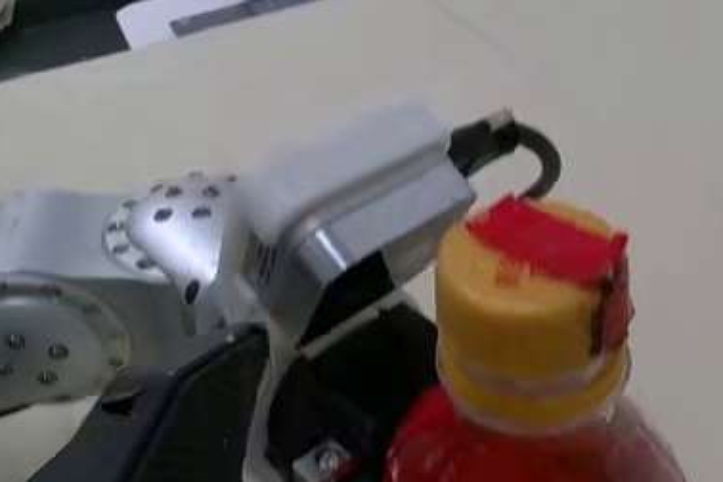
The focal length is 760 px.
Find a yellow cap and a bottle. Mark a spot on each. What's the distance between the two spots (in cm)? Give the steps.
Yellow cap: at (519, 358), depth ~ 10.4 cm
Bottle: at (523, 469), depth ~ 12.3 cm
Difference across the image ~ 2.0 cm
Depth difference = 12.3 - 10.4 = 1.9 cm
Distance = sqrt(difference across the image**2 + depth difference**2) = sqrt(2.0**2 + 1.9**2) = 2.8 cm
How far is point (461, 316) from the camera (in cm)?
10.5
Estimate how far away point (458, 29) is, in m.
0.634
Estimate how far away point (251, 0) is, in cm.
107.8
